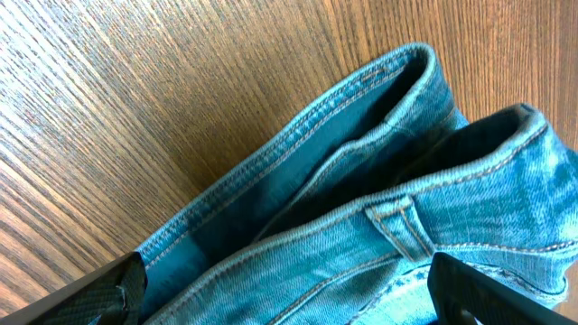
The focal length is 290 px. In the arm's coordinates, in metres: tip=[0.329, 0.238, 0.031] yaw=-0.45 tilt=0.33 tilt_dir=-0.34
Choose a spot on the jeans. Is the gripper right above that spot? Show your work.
Jeans: pixel (284, 210)
Going straight down, the gripper lands at: (279, 248)
Error right in the image ≈ 0.010 m
Error up in the image ≈ -0.003 m
Image right, in the arm's axes = (cos(yaw), sin(yaw)) = (cos(-0.45), sin(-0.45)) = (0.900, -0.435)
Image up, in the arm's axes = (-sin(yaw), cos(yaw)) = (0.435, 0.900)
Move = error right × image right + error up × image up = 0.010 × (0.900, -0.435) + (-0.003) × (0.435, 0.900) = (0.008, -0.007) m
Goal = tip + move = (0.329, 0.238) + (0.008, -0.007) = (0.337, 0.231) m
Length of the move = √(0.008² + (-0.007)²) = 0.011 m
Lined up (within 0.02 m)? 0.011 < 0.02, so yes
